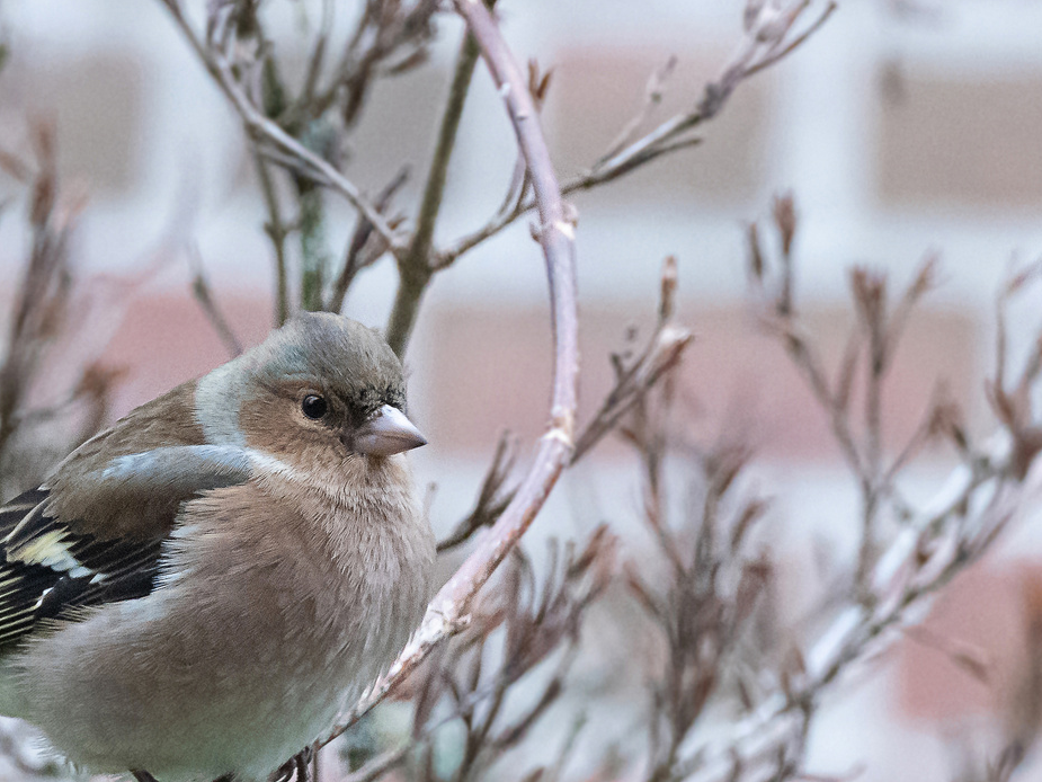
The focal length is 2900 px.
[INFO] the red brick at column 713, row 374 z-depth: 43.4 inches
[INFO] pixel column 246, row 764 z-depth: 34.0 inches
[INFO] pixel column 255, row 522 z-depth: 35.0 inches
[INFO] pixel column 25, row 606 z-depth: 35.4 inches
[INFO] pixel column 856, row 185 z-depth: 42.6 inches
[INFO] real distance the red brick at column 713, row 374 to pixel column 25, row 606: 12.8 inches
